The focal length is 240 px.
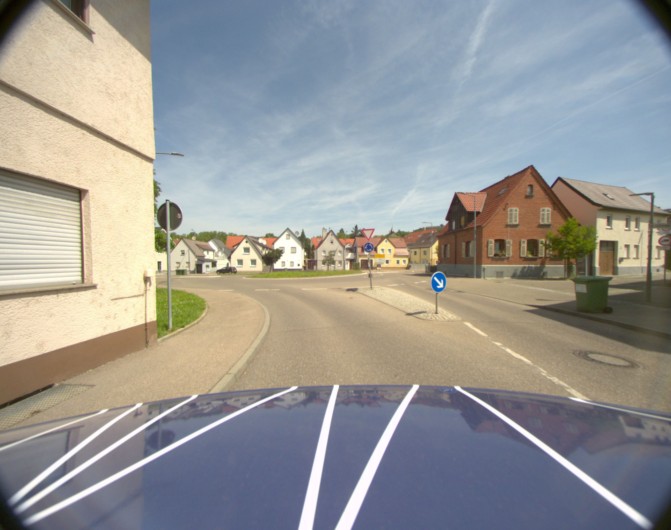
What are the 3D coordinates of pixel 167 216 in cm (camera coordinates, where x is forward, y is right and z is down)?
(481, -346, -103)

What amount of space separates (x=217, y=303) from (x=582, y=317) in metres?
12.6

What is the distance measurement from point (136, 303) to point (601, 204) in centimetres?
3313

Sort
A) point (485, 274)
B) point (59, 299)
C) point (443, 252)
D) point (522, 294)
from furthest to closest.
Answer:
point (443, 252) > point (485, 274) > point (522, 294) > point (59, 299)

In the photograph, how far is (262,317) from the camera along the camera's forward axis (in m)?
7.16

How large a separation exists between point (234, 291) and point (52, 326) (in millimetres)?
13111

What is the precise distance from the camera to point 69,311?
9.67 feet

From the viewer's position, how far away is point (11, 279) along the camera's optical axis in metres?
2.50

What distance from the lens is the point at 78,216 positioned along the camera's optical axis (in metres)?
3.07

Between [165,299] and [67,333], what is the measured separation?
1928mm

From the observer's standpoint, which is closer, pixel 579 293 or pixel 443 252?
pixel 579 293

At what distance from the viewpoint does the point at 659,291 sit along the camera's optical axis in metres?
13.2

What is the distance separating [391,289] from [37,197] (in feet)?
48.6

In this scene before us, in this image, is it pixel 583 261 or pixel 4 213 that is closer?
pixel 4 213

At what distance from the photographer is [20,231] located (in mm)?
2588

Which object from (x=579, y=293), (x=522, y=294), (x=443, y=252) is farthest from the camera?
(x=443, y=252)

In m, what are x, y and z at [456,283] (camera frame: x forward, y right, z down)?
(18.37, 9.30, 1.26)

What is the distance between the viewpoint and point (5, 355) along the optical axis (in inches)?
94.5

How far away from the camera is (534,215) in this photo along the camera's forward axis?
20.5m

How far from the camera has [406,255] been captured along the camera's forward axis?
181ft

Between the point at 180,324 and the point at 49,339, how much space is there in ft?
10.5

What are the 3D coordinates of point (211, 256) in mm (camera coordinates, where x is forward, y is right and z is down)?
(53122, -28193, -2444)
